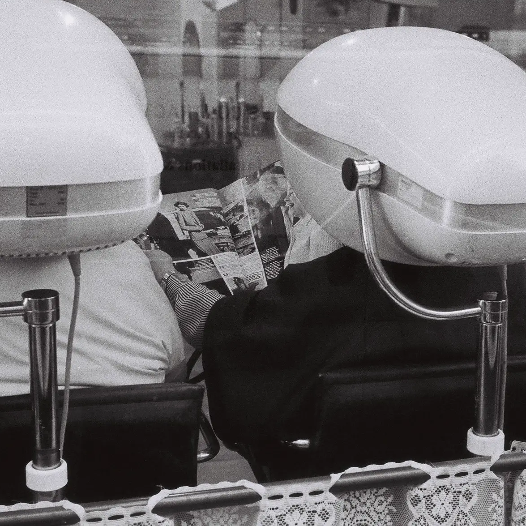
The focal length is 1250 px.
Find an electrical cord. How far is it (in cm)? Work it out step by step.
Location: (70, 345)
Opposite edges: (62, 457), (76, 253)
Apparent size = sqrt((76 - 62)^2 + (457 - 253)^2) = 204 px
True size: about 28.5 cm
Depth = focal length * true size / apparent size = 1250 * 28.5 / 204 = 174.6 cm
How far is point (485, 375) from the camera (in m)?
1.83
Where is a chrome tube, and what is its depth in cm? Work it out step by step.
Location: (43, 379)
Opposite edges: (41, 289), (48, 500)
Apparent size = sqrt((48 - 41)^2 + (500 - 289)^2) = 211 px
True size: about 28.5 cm
Depth = focal length * true size / apparent size = 1250 * 28.5 / 211 = 168.8 cm
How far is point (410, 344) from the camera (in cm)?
191.7
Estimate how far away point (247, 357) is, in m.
1.95
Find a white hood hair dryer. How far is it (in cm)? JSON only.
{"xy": [6, 156], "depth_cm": 155.4}
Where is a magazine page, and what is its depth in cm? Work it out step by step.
Location: (259, 223)
Opposite edges: (258, 172), (261, 287)
Apparent size = sqrt((261 - 258)^2 + (287 - 172)^2) = 115 px
True size: about 20.9 cm
Depth = focal length * true size / apparent size = 1250 * 20.9 / 115 = 227.2 cm
